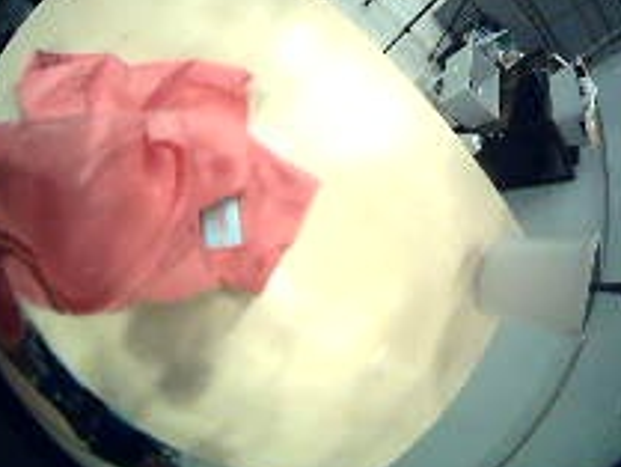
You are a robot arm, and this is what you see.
Am I right that the spot at pixel (438, 185) is closer to the camera than the spot at pixel (173, 159), or not? Return a boolean.
Answer:
false
How far is the spot at pixel (393, 313) away from the spot at pixel (438, 185)? [inches]
Answer:
My estimate is 8.4 in.
The spot at pixel (393, 313) — depth? [inches]
Answer:
It's 12.9 in away.
At what distance from the camera does the spot at pixel (334, 319) appear? [inches]
Answer:
The camera is 11.9 in from the spot at pixel (334, 319).
Distance of the spot at pixel (361, 209) from the lens? [inches]
Answer:
Estimated at 11.5 in.
So how far is the spot at pixel (334, 319) from the spot at pixel (179, 322)? [inches]
Answer:
My estimate is 7.5 in.
Need depth of the spot at pixel (506, 4) from the camera. [inches]
Answer:
22.7 in.
